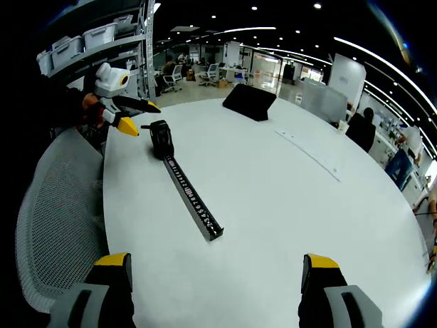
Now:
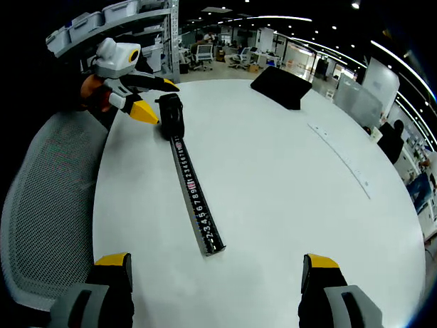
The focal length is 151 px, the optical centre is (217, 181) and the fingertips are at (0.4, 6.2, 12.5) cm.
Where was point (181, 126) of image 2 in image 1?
[171, 147]
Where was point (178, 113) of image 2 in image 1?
[168, 137]
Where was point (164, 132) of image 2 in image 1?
[156, 154]
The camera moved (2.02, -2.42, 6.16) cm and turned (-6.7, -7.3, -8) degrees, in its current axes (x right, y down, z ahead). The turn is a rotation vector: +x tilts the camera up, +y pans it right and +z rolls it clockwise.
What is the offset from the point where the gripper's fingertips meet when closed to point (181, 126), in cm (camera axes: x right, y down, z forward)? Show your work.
Match in image 1: (171, 147)
Lens distortion: small
Corrected for the turn = (171, 147) rotated by (6.7, 7.3, 8) degrees = (196, 124)
Parallax in x = 196 − 181 = 15 px
Pixels from centre = 196 − 217 = -21 px
Depth = (focal length × move right − pixels from centre × move ahead) / parallax = (151 × 2.02 − (-21) × 6.16) / 15 = (305.02 − (-129.36)) / 15 = 434.38 / 15 = 29.0 cm
Right of the camera ≈ -7.5 cm
Down from the camera ≈ -11.2 cm
From the fingertips = (right, down, depth) − fingertips = (-7.5, -11.2, 29.0) − (0.4, 6.2, 12.5) = (-7.9, -17.4, 16.5) cm
Would closing now pinch that exact spot? no
